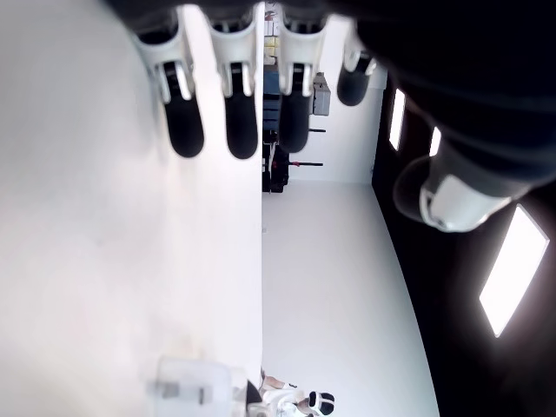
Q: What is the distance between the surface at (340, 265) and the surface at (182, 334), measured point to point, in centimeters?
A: About 348.8 cm apart.
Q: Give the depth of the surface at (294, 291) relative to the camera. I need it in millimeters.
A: Depth: 3193 mm.
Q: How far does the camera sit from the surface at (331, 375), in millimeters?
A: I'd estimate 2459 mm.
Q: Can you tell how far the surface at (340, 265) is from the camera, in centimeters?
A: The surface at (340, 265) sits about 354.8 cm away.
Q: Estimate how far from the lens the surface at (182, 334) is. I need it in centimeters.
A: That's 16.0 cm.
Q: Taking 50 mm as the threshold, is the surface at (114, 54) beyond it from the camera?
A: yes
